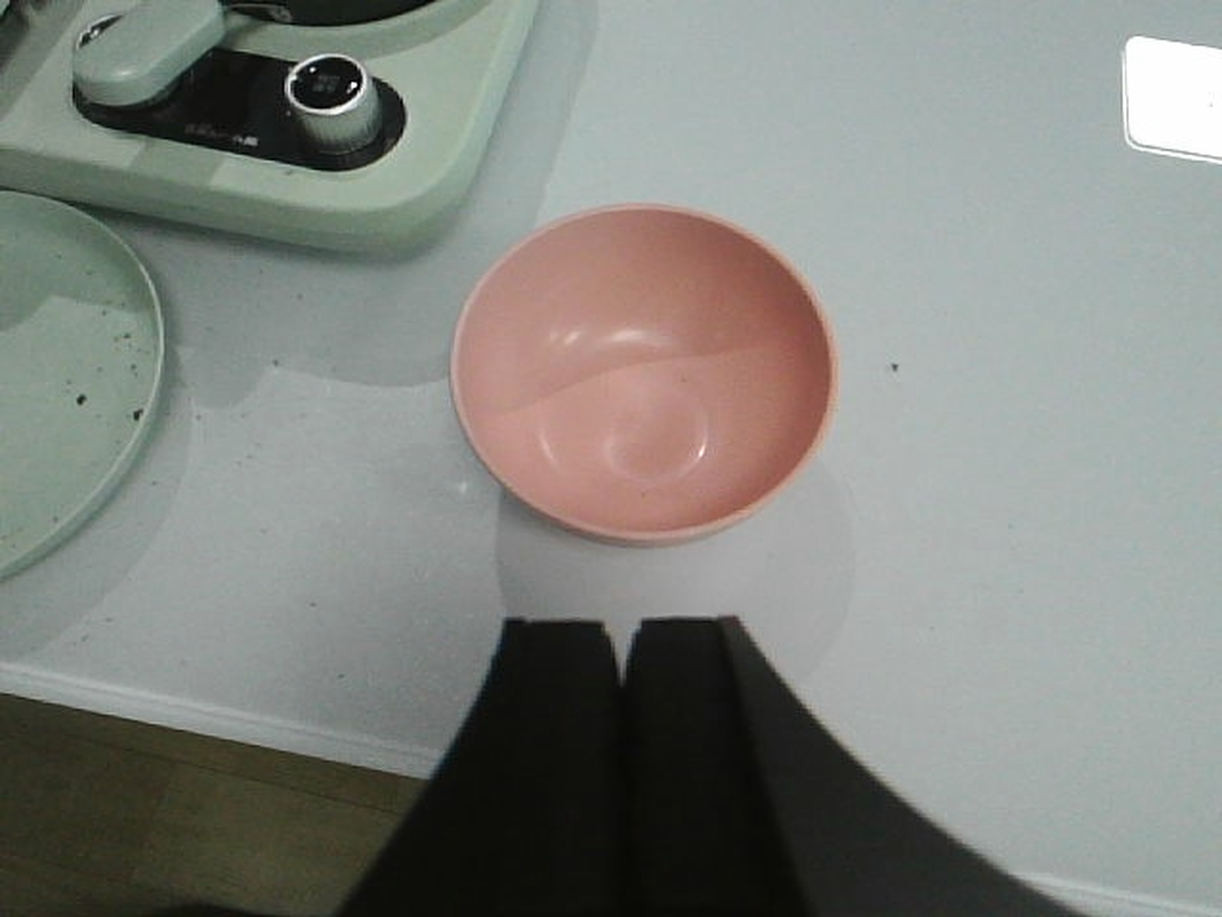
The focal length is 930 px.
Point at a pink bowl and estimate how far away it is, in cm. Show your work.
Pixel: (642, 362)
Edge pixels: (517, 496), (766, 247)
Apparent size = sqrt((766 - 517)^2 + (496 - 247)^2) = 352 px
Real size ≈ 12.8 cm
Depth = focal length * real size / apparent size = 930 * 12.8 / 352 = 33.8 cm
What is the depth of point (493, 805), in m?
0.077
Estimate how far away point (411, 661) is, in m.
0.327
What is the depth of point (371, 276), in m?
0.400
